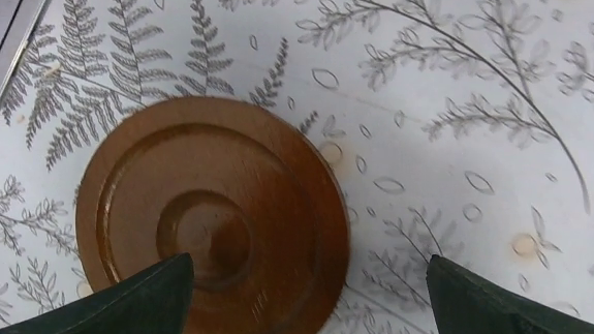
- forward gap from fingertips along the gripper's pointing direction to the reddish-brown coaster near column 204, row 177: 27 mm
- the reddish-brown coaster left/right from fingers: 40 mm to the left
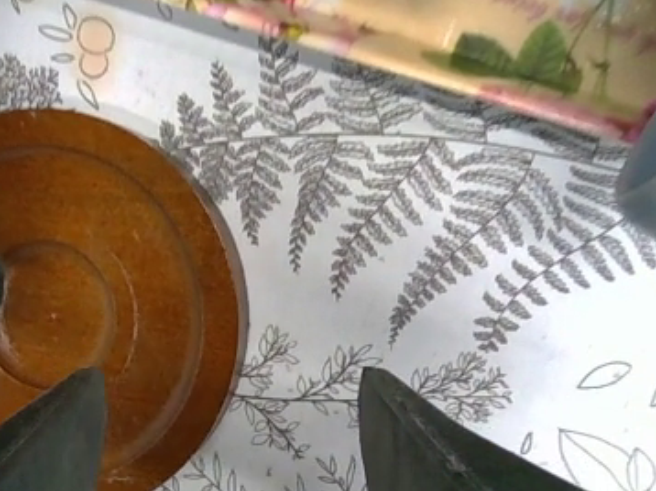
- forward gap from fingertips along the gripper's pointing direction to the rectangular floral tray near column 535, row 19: 74 mm
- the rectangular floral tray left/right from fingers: 70 mm to the right
